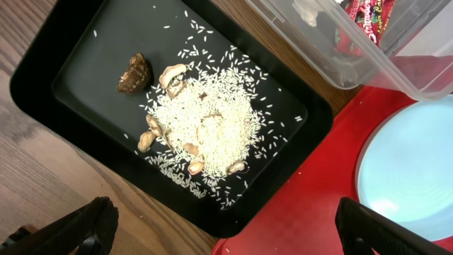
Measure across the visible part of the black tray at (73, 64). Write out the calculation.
Real size ≈ 27.5 cm
Edge pixels: (51, 13), (293, 173)
Size in the image = √((293 − 51)² + (173 − 13)²) = 290 px
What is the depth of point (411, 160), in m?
0.28
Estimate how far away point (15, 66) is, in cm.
24.2
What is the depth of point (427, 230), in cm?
30.1
